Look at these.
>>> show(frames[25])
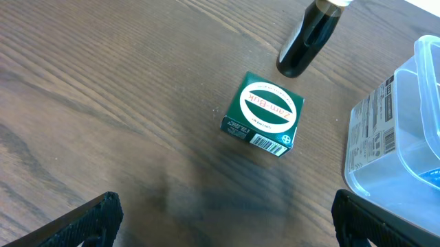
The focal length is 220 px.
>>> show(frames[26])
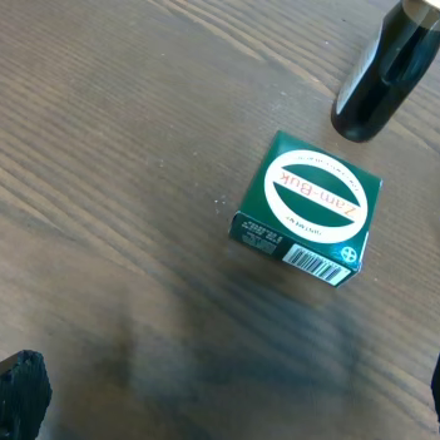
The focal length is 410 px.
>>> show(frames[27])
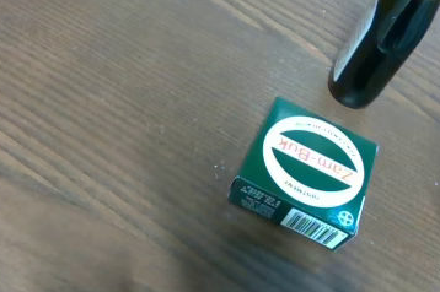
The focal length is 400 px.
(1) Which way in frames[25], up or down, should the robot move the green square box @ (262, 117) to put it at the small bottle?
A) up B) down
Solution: A) up
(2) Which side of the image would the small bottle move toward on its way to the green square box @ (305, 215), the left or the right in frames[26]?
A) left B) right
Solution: A) left
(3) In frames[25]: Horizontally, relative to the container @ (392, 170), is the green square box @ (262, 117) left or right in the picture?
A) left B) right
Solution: A) left
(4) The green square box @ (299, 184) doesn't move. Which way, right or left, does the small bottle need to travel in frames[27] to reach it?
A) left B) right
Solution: A) left
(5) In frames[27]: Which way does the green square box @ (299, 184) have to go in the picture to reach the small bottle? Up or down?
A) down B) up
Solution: B) up
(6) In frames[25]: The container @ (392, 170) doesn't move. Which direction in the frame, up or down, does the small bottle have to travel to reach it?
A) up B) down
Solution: B) down
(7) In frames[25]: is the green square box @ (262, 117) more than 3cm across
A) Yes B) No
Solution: A) Yes
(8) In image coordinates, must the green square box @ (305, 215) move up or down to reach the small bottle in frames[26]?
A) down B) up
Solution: B) up
